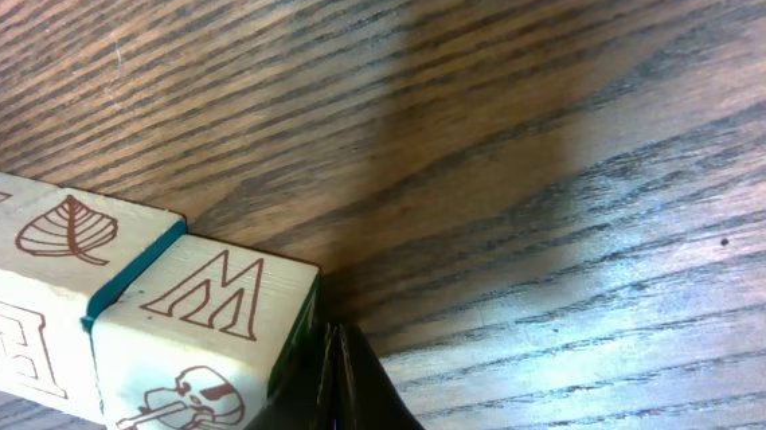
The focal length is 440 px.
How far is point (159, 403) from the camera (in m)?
0.072
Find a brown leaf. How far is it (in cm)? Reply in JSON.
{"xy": [71, 229], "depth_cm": 8.3}
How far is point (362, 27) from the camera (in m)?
0.068
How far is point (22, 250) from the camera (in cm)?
7.5
